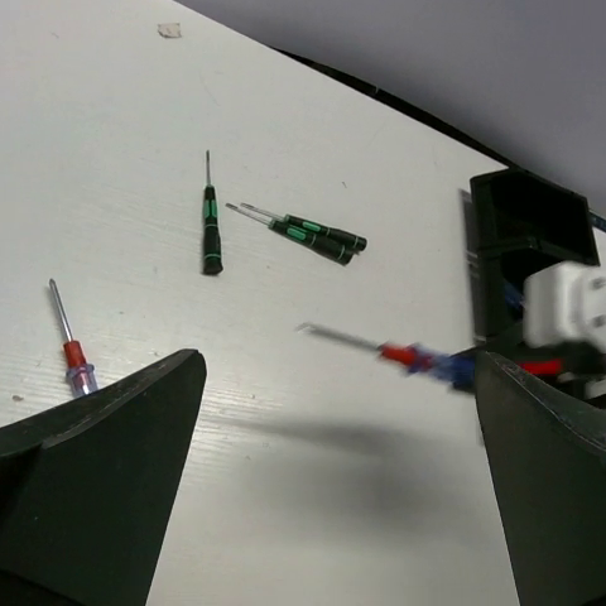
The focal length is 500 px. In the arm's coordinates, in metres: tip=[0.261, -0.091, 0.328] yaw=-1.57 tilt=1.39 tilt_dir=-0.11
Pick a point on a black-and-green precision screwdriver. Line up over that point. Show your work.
Black-and-green precision screwdriver: at (331, 249)
Going straight down, the gripper lands at: (145, 483)
Gap right in the picture ≈ 0.146 m
Gap up in the picture ≈ 0.256 m
Picture right, in the arm's axes = (cos(yaw), sin(yaw)) = (cos(-1.57), sin(-1.57)) = (0.001, -1.000)
Picture up, in the arm's axes = (-sin(yaw), cos(yaw)) = (1.000, 0.001)
Move = gap right · picture right + gap up · picture up = 0.146 · (0.001, -1.000) + 0.256 · (1.000, 0.001) = (0.256, -0.146) m
Target = tip + move = (0.261, -0.091) + (0.256, -0.146) = (0.517, -0.237) m
Distance to move = √(0.256² + (-0.146)²) = 0.295 m
Already lined up (within 0.02 m)? 0.295 ≥ 0.02, so no
